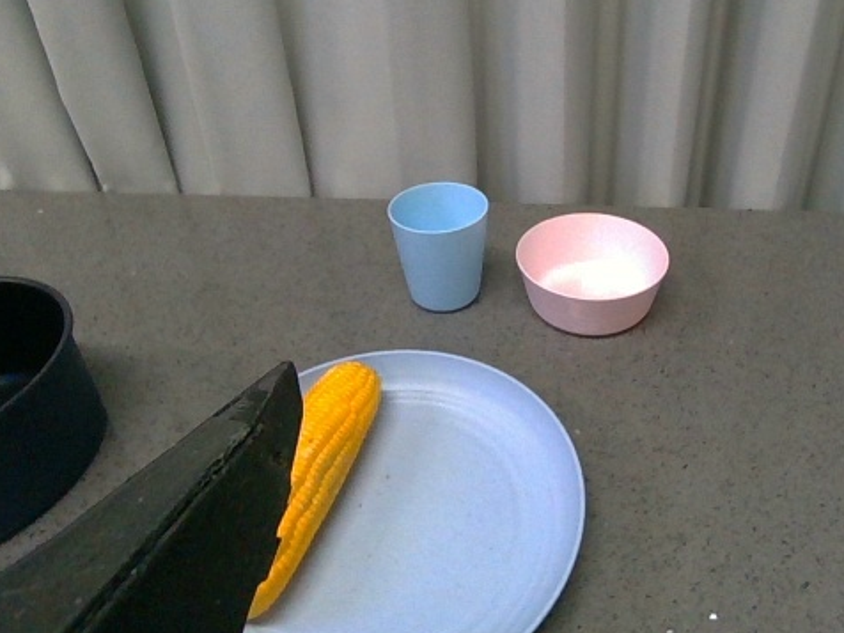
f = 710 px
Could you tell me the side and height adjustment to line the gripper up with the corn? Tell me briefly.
Roughly 114mm to the left and 235mm down.
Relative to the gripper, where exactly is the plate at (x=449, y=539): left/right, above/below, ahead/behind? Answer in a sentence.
The fingertips need to go 47mm to the left, 275mm down and 171mm forward.
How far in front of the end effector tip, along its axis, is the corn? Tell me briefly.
Still 234mm.
